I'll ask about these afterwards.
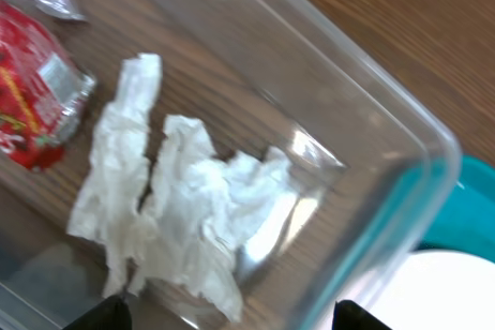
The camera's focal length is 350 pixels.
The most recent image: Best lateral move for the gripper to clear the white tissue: right.
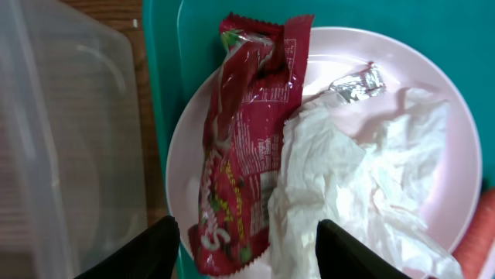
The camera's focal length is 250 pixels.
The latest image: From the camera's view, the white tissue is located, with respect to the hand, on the right.
